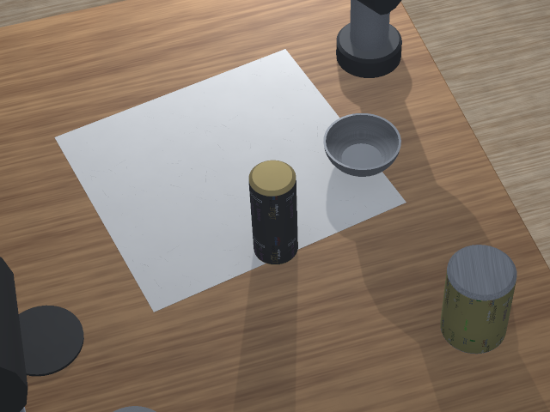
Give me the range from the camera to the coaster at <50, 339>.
1.41 meters
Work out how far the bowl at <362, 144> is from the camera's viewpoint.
1.59 meters
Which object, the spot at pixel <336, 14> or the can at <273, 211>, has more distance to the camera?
the spot at pixel <336, 14>
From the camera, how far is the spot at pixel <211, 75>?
1.68 meters
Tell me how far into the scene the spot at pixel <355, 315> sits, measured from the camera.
1.42 meters
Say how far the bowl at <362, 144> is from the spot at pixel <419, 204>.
0.12 meters
